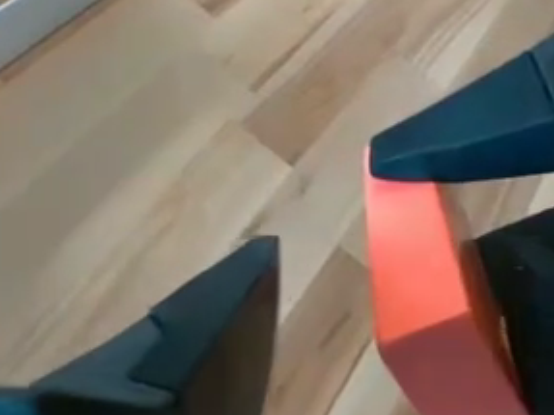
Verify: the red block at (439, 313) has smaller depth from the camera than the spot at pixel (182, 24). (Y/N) Y.
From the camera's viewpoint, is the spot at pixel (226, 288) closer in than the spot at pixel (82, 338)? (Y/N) Y.
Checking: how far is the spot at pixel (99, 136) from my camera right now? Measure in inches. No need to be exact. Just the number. 12
